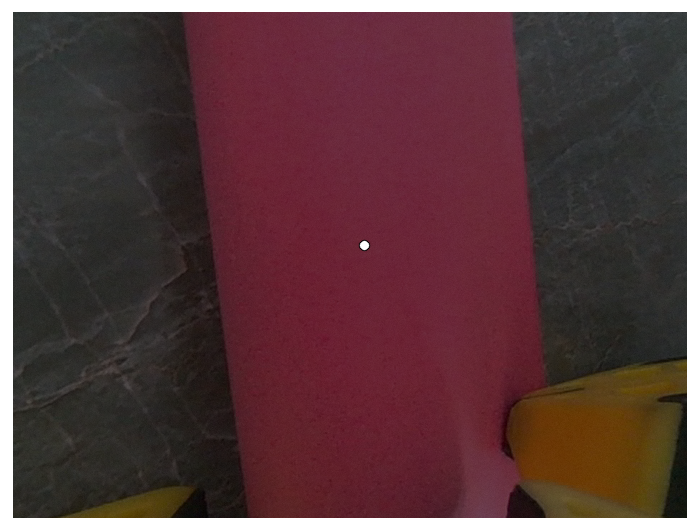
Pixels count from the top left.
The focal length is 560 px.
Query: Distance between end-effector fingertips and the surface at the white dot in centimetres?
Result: 4.4 cm.
